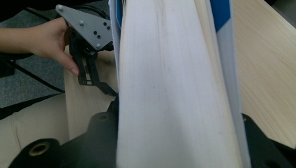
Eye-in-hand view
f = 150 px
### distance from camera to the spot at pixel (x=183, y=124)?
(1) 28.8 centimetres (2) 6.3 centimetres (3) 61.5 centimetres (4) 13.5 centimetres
(2) 6.3 centimetres

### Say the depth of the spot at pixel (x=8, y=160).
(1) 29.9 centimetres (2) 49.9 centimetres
(1) 29.9 centimetres

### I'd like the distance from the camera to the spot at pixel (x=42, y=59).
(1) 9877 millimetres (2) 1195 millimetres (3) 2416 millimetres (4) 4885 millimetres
(2) 1195 millimetres

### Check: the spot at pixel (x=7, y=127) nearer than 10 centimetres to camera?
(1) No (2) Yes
(1) No

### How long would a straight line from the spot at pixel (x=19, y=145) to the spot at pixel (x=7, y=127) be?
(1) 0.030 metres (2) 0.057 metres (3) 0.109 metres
(2) 0.057 metres

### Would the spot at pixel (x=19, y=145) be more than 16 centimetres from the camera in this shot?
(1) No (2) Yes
(2) Yes

